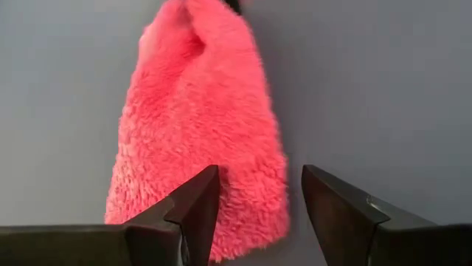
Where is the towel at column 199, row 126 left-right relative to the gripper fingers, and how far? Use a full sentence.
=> To be in line with the towel at column 199, row 126, the fingertips should slide 0.029 m left.
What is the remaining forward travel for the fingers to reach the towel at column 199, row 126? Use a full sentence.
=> The approach depth from the fingertips to the towel at column 199, row 126 is about 0.016 m.
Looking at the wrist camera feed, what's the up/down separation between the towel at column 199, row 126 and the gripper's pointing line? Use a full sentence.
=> In the end effector frame, the vertical misalignment between the approach axis and the towel at column 199, row 126 is 0.019 m up.
